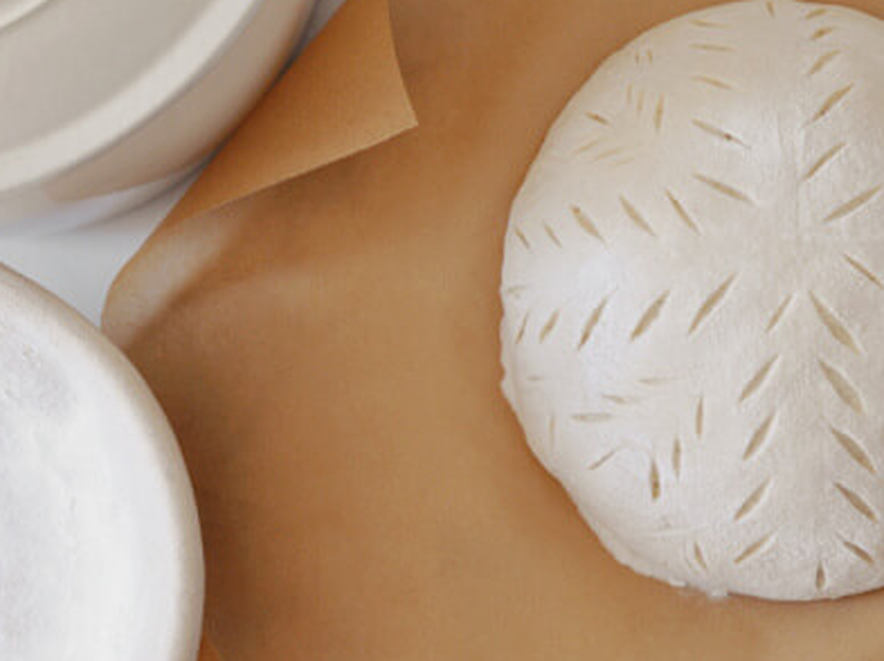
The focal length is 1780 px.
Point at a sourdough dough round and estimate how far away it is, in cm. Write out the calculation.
Location: (790, 302)
Endpoints: (777, 1), (799, 599)
Span in pixels = √((799 - 777)² + (599 - 1)²) = 598 px
Real span ≈ 20.1 cm
Depth = focal length · real span / span in pixels = 1780 · 20.1 / 598 = 59.8 cm
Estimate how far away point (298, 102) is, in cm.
63.5
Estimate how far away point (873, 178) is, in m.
0.59
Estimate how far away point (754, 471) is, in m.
0.59
